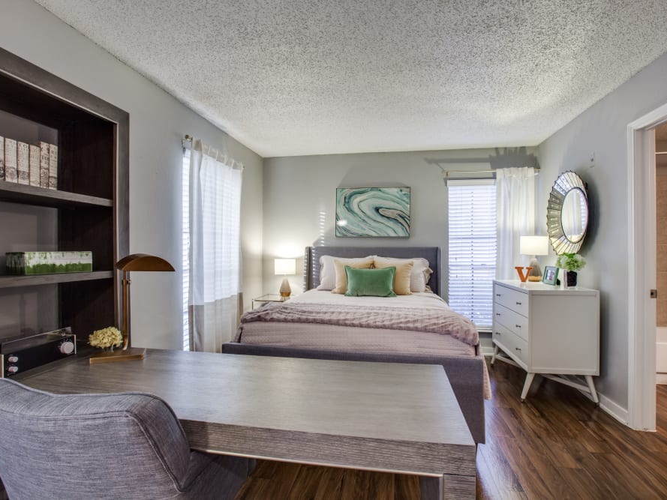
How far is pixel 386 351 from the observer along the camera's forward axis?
86.8 inches

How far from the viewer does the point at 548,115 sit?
3.25 metres

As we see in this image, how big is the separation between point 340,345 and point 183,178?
78.2 inches

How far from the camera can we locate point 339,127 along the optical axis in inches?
142

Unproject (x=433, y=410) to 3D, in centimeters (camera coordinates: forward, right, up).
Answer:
(107, 31, -49)

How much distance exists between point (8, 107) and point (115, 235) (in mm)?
733

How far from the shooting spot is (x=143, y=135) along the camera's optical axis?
2.54m

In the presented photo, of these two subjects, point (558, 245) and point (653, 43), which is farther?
point (558, 245)

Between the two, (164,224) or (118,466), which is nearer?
(118,466)

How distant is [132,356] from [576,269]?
3.36 m

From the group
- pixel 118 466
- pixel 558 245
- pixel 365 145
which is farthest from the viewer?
pixel 365 145

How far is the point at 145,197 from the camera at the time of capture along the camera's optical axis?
254 centimetres

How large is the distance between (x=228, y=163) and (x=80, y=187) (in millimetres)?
1900

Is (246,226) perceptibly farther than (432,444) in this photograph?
Yes

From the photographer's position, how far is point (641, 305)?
2.37 meters

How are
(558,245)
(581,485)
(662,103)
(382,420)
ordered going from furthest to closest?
(558,245) > (662,103) > (581,485) > (382,420)

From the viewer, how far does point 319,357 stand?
224 centimetres

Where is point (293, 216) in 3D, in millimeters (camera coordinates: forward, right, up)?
(4757, -545, 464)

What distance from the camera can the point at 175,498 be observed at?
0.85m

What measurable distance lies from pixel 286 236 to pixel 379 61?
113 inches

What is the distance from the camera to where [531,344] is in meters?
2.85

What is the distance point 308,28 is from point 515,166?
3.33 meters

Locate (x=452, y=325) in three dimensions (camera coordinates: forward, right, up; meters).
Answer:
(2.25, 0.77, -0.49)
